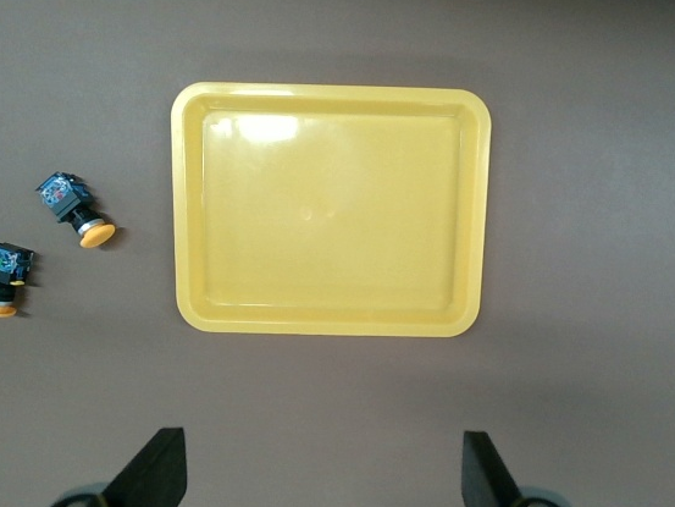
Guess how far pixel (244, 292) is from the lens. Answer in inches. Close to 21.6 inches.
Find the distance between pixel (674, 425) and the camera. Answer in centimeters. Looks like 54.7 centimeters.
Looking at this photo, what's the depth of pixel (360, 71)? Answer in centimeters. The camera is 51.6 centimeters from pixel (360, 71).
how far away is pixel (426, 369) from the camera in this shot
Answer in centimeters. 55.0 centimeters.
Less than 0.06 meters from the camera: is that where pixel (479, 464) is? no
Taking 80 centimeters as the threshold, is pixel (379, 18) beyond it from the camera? no
